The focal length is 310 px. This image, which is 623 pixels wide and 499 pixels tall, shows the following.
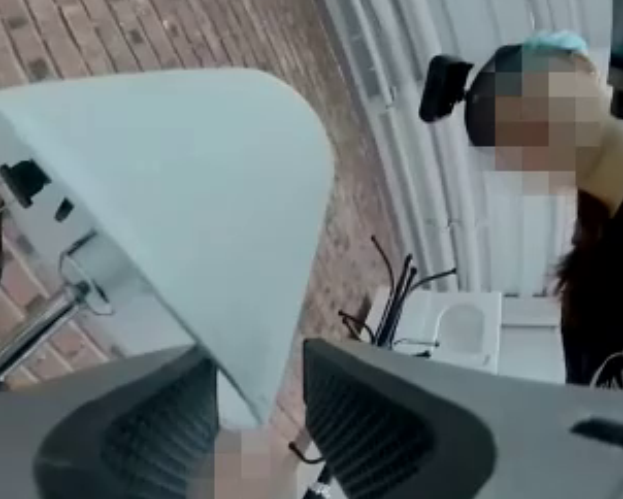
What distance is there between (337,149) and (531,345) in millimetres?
2194

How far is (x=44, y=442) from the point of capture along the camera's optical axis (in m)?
0.045

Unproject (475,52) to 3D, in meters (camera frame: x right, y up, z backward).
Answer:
(0.965, 1.054, -1.462)

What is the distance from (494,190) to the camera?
6.508ft

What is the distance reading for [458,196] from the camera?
1.709 metres

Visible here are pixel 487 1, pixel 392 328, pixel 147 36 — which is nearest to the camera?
pixel 147 36

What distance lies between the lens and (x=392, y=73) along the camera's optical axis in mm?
1385

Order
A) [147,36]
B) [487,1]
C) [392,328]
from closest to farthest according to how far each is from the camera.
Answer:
[147,36], [392,328], [487,1]

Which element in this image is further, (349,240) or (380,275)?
(380,275)

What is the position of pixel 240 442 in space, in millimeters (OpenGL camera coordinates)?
(-193, -584, -872)

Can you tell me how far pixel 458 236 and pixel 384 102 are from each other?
3.121 feet

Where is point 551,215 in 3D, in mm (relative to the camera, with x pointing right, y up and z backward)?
(1651, 168, -1917)

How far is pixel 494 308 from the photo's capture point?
3.995 ft

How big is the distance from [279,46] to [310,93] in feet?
0.750

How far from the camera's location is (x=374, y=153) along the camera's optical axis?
1695 millimetres

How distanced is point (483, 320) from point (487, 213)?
3.945 feet

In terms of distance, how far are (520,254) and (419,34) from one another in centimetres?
180.3

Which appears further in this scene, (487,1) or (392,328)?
(487,1)

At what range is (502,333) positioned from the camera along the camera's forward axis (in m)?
2.422

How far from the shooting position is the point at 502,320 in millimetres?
2423

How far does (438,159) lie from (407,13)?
784 millimetres

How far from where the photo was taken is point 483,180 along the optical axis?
1.964 m
